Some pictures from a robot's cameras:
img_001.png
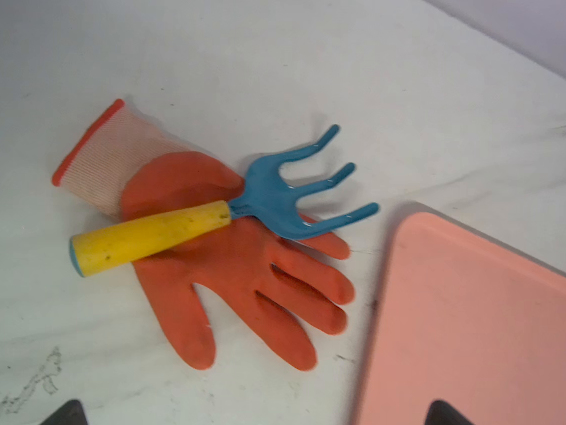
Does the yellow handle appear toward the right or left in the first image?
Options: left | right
left
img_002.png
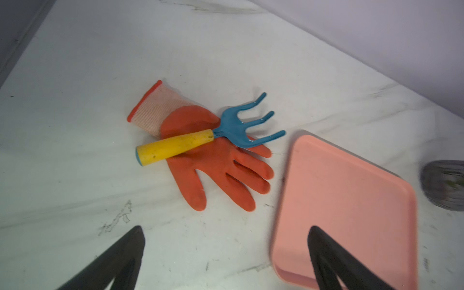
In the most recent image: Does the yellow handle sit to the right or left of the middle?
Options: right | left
left
